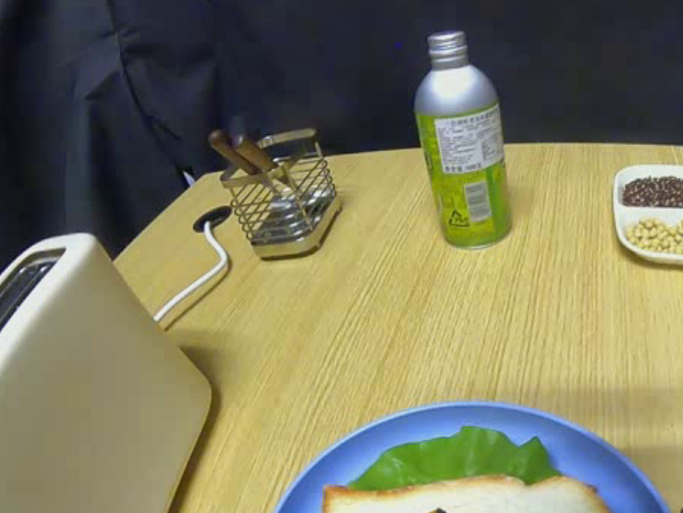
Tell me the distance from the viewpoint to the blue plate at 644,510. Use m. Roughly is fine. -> Approximately 0.16 m.
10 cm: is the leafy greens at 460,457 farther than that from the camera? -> Yes.
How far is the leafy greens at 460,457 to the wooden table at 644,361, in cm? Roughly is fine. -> Approximately 14 cm.
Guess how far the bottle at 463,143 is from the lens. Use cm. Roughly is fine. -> Approximately 36 cm.
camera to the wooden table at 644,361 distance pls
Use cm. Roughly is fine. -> Approximately 26 cm.
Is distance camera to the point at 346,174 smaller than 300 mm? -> No.
